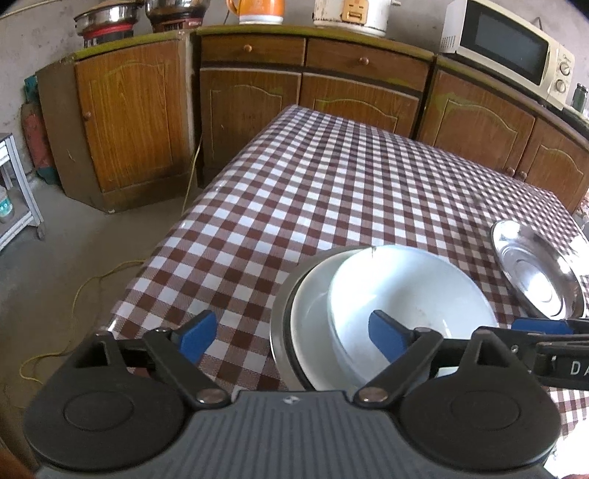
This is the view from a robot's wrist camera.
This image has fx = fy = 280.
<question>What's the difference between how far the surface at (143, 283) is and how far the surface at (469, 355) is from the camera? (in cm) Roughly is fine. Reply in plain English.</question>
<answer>Close to 15cm.</answer>
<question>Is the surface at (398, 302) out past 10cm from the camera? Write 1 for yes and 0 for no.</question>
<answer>1</answer>
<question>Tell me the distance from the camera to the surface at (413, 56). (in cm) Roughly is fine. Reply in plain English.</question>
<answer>Approximately 59cm.</answer>
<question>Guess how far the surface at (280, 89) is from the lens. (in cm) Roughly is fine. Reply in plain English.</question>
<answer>Roughly 76cm.</answer>
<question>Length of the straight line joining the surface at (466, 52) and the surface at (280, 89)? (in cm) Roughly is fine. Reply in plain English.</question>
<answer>Approximately 63cm.</answer>
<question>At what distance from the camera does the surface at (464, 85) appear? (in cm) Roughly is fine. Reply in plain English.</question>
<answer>The surface at (464, 85) sits about 58cm away.</answer>
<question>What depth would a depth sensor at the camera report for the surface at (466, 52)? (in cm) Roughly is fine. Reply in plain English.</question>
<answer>Roughly 55cm.</answer>
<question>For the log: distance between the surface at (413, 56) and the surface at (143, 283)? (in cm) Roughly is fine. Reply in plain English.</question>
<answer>I'd say 84cm.</answer>
